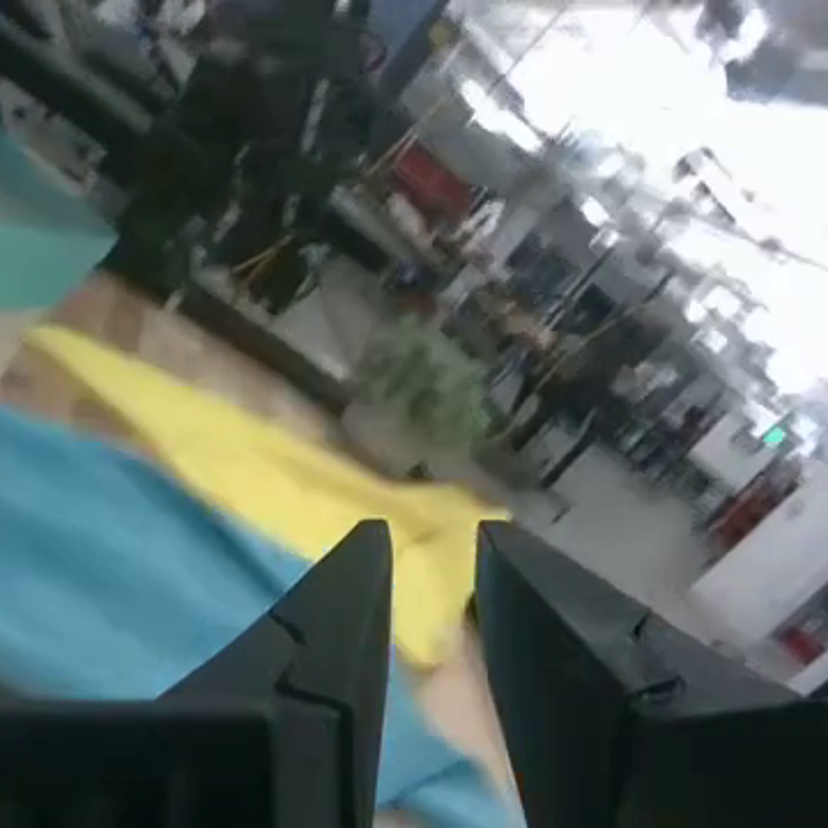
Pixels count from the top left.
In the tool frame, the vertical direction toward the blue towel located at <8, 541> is down.
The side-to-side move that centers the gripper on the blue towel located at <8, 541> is 15.9 centimeters left.
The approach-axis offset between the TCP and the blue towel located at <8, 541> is 17.9 centimeters.
